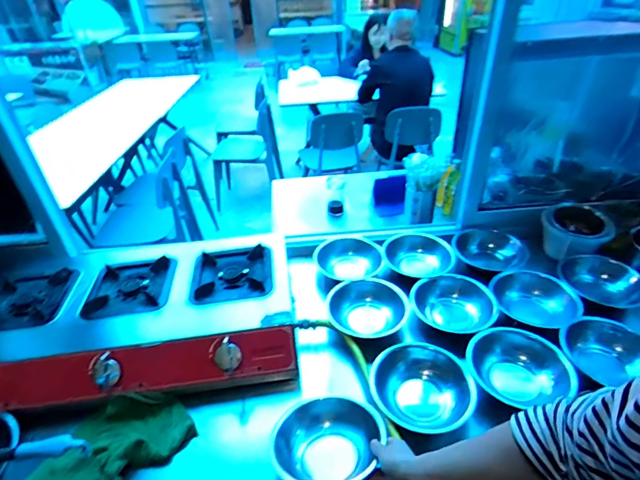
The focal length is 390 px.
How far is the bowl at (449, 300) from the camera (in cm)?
90.6
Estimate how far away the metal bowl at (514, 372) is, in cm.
76.7
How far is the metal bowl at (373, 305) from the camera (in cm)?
91.4
